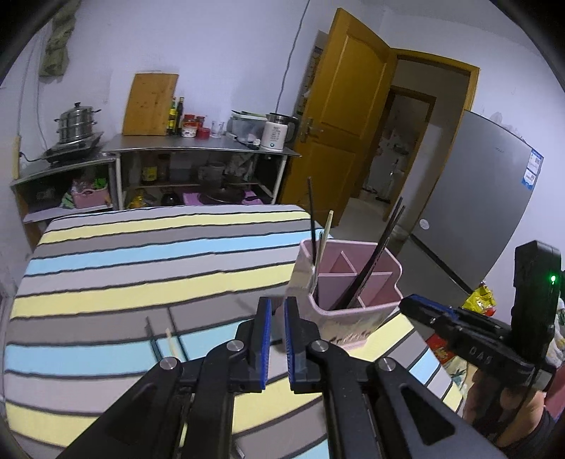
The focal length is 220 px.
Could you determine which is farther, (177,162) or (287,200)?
(287,200)

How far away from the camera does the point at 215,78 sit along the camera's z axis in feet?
3.66

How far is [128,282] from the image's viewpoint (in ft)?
0.97

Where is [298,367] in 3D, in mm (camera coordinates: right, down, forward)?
(7, 43, 69)

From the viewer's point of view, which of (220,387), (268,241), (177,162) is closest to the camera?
(220,387)

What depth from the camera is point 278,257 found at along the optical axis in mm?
457

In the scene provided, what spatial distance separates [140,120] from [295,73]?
3.999ft

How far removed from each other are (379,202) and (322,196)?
232.4 centimetres

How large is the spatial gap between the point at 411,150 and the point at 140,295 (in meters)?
4.19

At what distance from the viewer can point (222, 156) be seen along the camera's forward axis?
4.799ft

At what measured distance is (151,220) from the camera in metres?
0.44

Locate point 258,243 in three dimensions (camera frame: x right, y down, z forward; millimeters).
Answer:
(-47, -8, 480)

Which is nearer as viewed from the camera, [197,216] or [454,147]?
[197,216]

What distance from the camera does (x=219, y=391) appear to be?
0.175ft

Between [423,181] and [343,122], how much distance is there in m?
1.63

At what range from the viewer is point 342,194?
1999 millimetres

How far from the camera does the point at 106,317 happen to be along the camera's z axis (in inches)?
9.13
